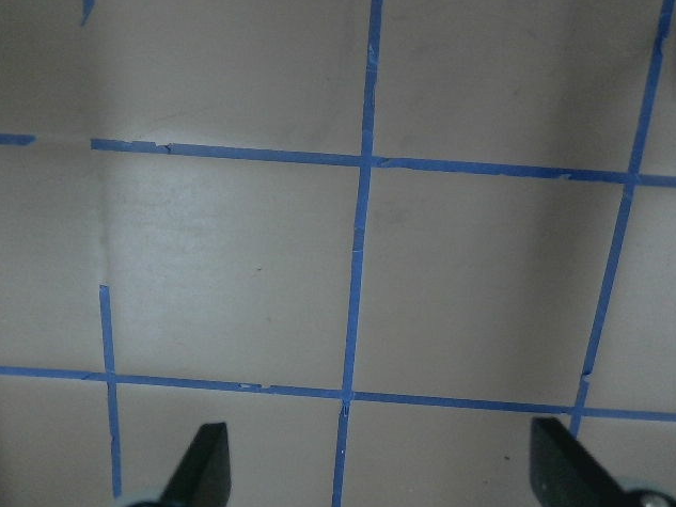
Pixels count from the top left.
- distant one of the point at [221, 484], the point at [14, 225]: point at [14, 225]
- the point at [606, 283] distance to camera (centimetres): 47
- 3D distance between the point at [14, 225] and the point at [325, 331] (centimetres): 32
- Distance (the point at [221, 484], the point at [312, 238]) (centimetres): 34
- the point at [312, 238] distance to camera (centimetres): 47
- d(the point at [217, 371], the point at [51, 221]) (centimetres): 22
